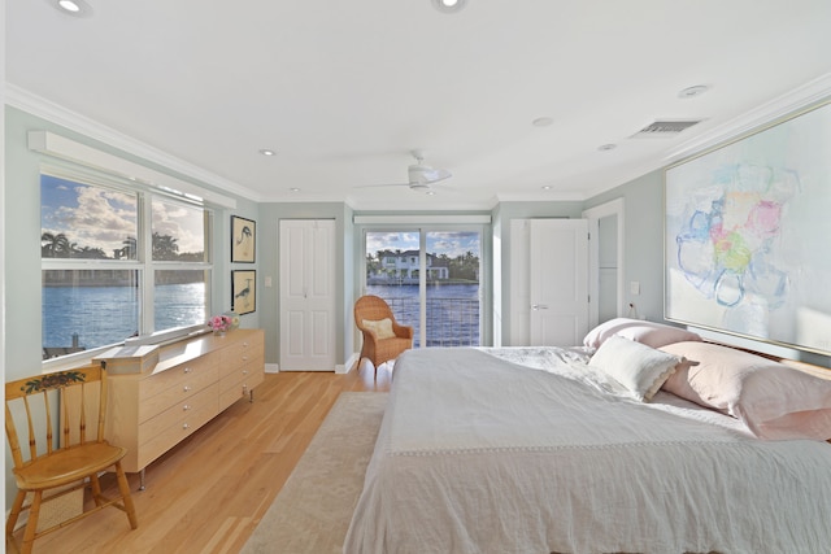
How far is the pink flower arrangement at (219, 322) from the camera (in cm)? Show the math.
Opposite edges: (208, 325), (234, 322)
Real size ≈ 25.6 cm
Size in the image = √((234 − 208)² + (325 − 322)²) = 26 px
Focal length ≈ 370 px
Distance from the camera = focal length × real size / size in the image = 370 × 25.6 / 26 = 364.3 cm
